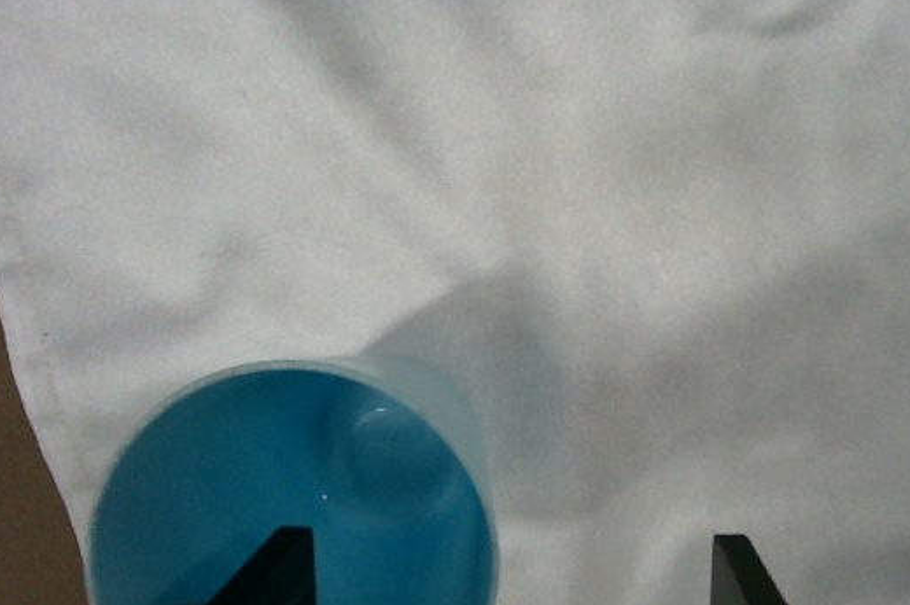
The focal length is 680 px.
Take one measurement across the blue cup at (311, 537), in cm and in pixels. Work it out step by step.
Real size ≈ 9.9 cm
Edges: (91, 537), (494, 537)
Size in pixels = 494 - 91 = 403 px
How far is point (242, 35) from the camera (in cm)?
19.6
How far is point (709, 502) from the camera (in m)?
0.21
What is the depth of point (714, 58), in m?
0.20
